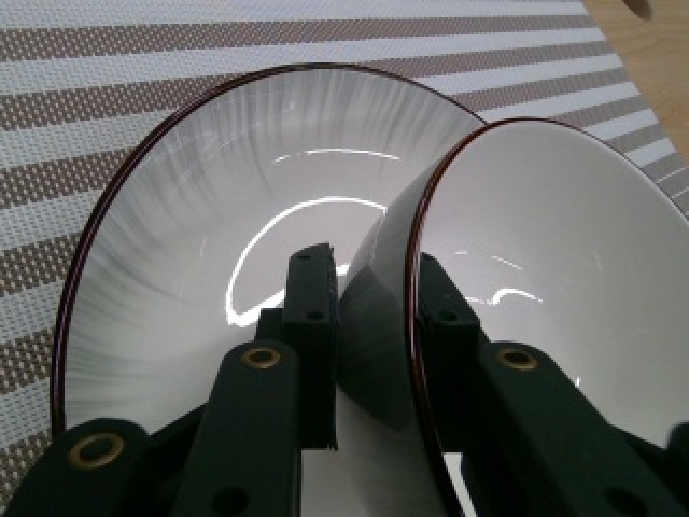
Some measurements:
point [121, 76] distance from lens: 14.4 centimeters
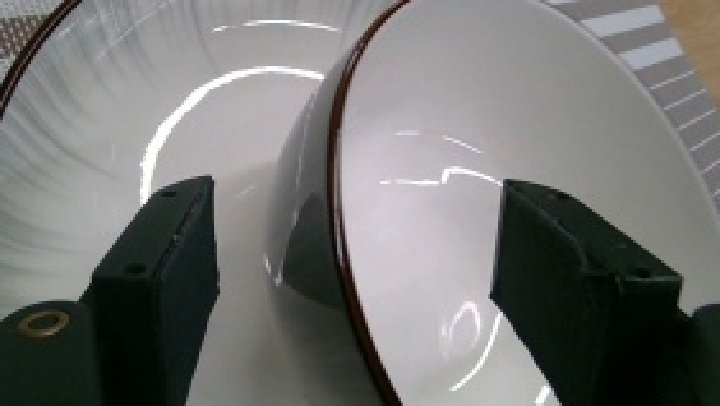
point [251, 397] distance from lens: 13.8 centimeters
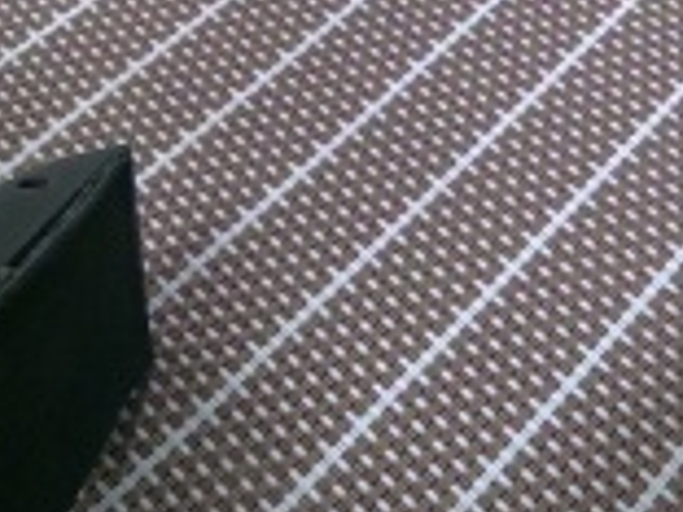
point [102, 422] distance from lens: 8.5 centimeters
